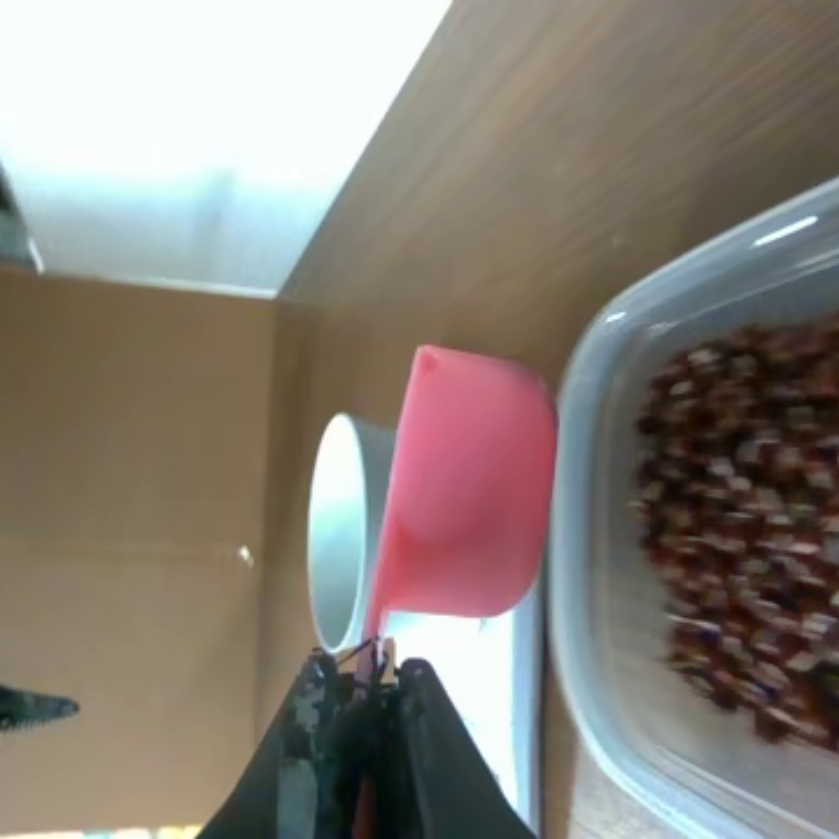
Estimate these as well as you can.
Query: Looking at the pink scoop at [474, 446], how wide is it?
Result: 2.6 cm
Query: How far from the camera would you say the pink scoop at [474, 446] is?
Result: 12.1 cm
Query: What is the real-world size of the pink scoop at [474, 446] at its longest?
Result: 4.2 cm
